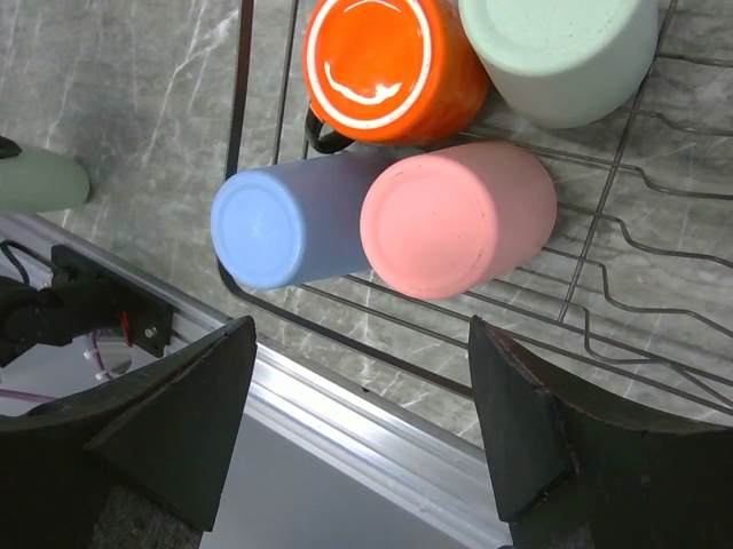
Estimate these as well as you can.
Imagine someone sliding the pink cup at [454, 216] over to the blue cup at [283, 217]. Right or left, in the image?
left
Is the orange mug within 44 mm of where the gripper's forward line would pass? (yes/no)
Yes
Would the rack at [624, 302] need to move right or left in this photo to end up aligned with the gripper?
left
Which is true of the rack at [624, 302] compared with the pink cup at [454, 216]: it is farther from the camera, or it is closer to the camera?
farther
